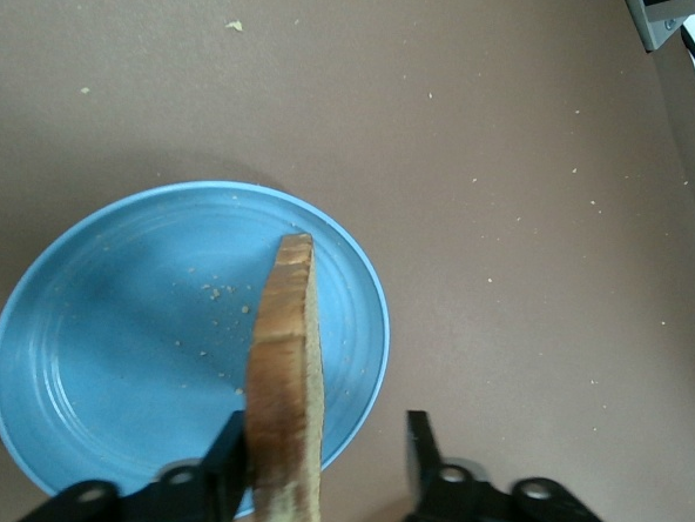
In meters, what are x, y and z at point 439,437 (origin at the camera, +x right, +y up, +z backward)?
(0.073, -0.141, -0.359)

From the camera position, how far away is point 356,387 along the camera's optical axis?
0.957 ft

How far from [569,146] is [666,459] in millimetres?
415

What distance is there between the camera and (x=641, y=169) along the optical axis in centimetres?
36.5

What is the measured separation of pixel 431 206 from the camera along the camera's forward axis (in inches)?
11.71

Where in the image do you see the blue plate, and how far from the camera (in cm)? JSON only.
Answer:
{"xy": [120, 350], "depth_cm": 23.8}

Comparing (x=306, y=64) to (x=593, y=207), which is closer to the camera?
(x=306, y=64)

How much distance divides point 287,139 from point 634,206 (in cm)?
30.1

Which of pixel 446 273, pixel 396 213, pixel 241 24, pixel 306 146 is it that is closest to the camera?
pixel 241 24

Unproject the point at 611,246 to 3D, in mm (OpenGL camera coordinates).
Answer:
(222, 12, -376)

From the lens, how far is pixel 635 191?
0.369 meters

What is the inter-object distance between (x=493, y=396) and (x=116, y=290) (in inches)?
11.47

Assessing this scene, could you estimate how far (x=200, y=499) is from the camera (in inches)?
4.26

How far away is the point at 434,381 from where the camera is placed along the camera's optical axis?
341 mm

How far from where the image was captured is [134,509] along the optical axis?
0.359 feet

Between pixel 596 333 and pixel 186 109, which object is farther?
pixel 596 333

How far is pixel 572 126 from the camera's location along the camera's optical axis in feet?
1.064

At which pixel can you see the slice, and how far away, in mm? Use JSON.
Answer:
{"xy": [284, 374], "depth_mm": 136}

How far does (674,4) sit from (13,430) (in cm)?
46.2
